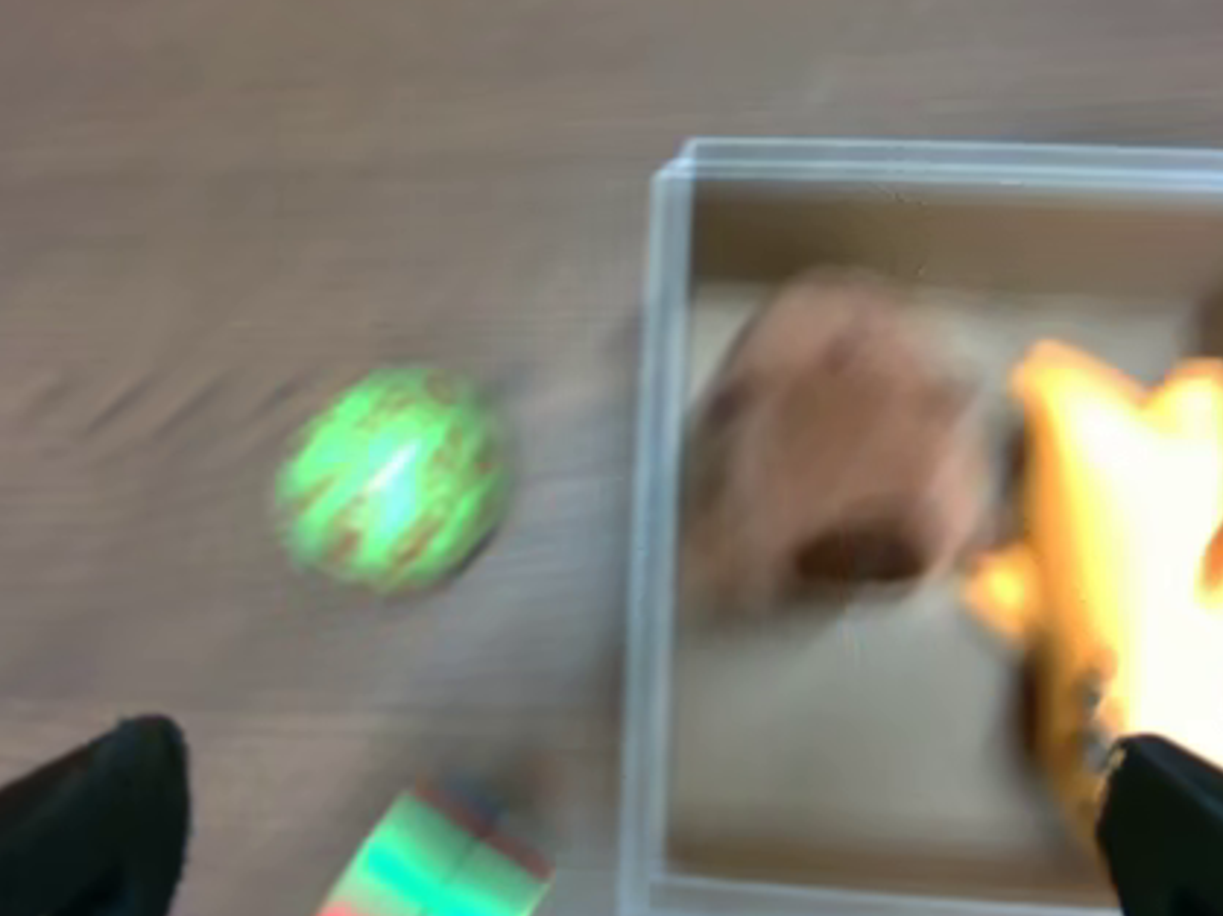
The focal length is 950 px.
Is a gripper opening of 10 centimetres too small to fit around the brown plush? True or false?

false

To reach the green ball, which vertical direction in the picture must the container near 841,826 travel?

up

Which side of the image would the brown plush move toward on its way to the green ball, the left or the right?

left

In this wrist-camera shot, is the container near 841,826 to the right or the left of the green ball?

right

With respect to the picture, does the container near 841,826 head down or up to reach the brown plush?

up

